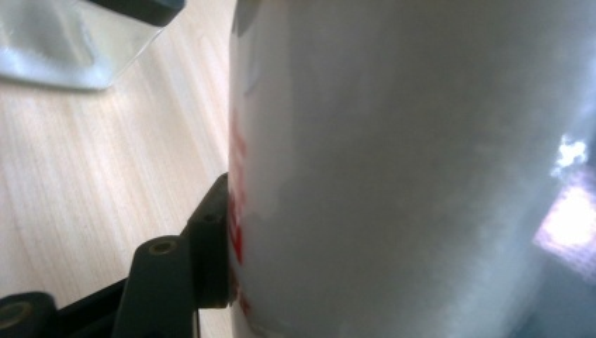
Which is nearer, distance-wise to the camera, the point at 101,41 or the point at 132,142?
the point at 101,41

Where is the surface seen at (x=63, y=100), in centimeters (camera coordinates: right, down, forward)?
(-13.1, -3.8, 17.1)

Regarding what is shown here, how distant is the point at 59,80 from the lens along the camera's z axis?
0.567ft

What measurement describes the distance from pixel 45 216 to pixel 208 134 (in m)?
0.133

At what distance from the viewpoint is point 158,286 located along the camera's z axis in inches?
2.23

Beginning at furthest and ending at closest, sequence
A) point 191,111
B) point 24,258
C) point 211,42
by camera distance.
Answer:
point 211,42 > point 191,111 > point 24,258

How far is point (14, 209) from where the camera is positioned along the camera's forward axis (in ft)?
0.442

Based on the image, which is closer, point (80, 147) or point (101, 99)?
point (80, 147)

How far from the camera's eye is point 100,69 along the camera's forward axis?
18.2 cm

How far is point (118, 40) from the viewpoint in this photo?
0.526 feet

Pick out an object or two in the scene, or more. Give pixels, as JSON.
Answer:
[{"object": "pouch", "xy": [408, 169]}]

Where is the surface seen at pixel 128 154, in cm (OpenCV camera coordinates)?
(-10.5, -0.9, 19.0)

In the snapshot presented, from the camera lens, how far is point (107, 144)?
7.14 inches

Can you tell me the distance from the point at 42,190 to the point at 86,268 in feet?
0.140

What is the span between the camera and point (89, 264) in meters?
0.149

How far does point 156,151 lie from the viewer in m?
0.208

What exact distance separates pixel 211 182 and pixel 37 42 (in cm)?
13.0
